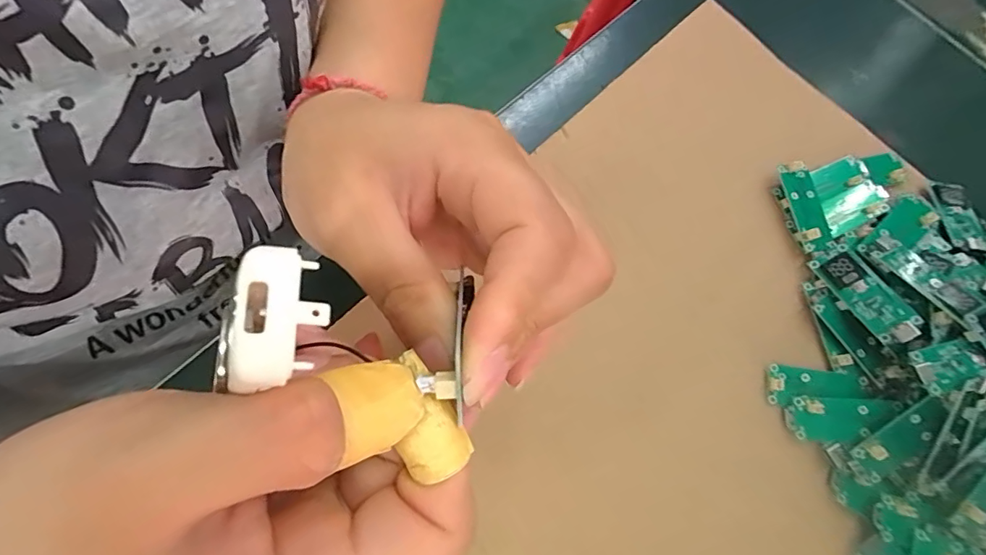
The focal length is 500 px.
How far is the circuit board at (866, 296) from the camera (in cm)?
23.4
